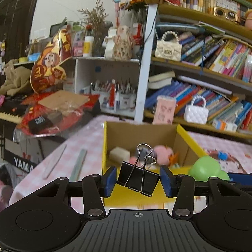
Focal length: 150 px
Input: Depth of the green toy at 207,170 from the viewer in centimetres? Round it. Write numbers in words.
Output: eighteen centimetres
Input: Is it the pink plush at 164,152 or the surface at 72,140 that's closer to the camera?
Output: the pink plush at 164,152
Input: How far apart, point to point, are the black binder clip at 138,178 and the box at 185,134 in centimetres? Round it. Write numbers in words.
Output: thirty-two centimetres
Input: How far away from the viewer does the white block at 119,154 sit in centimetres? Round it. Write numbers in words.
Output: forty-four centimetres
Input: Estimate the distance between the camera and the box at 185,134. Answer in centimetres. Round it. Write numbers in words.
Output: forty-two centimetres
